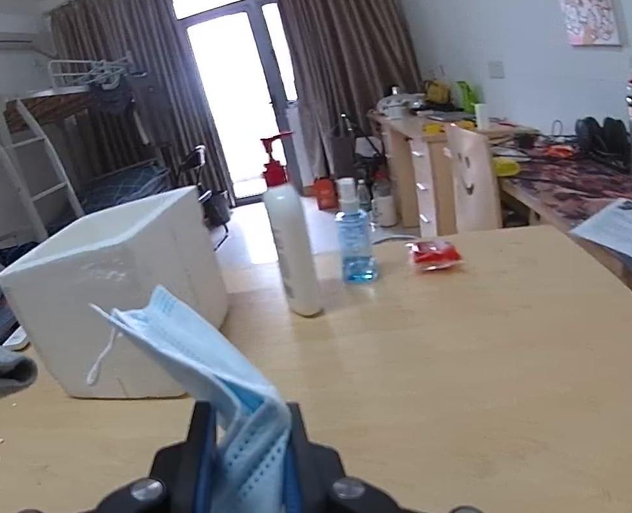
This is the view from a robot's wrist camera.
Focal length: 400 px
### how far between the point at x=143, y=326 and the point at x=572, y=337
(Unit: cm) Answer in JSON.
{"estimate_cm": 37.8}

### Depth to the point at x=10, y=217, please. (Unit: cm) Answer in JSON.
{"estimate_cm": 247.0}

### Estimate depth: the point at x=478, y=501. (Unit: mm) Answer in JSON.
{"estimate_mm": 201}

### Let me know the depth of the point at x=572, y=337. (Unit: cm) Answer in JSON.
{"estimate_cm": 32.6}

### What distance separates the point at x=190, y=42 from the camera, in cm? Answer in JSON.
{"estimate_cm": 328.4}

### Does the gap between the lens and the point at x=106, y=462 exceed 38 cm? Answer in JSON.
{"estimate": false}

